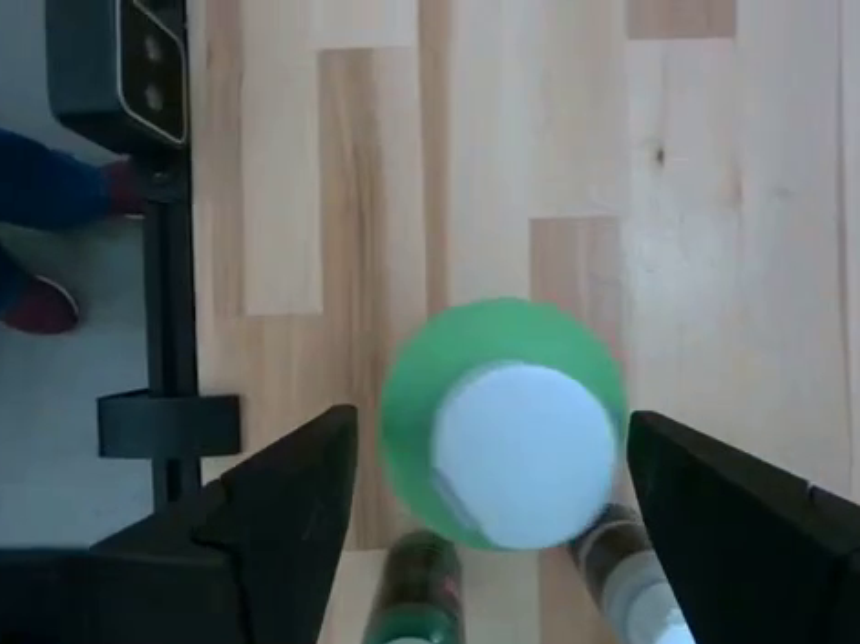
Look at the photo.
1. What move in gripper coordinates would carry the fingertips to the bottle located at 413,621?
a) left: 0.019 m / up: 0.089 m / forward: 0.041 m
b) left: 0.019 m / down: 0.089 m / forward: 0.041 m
b
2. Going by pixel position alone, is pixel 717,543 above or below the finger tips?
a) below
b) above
a
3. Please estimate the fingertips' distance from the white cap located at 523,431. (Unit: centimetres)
2.5 cm
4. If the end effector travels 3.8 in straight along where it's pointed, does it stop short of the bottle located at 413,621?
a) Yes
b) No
b
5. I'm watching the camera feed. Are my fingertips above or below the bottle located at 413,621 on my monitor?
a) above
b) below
a
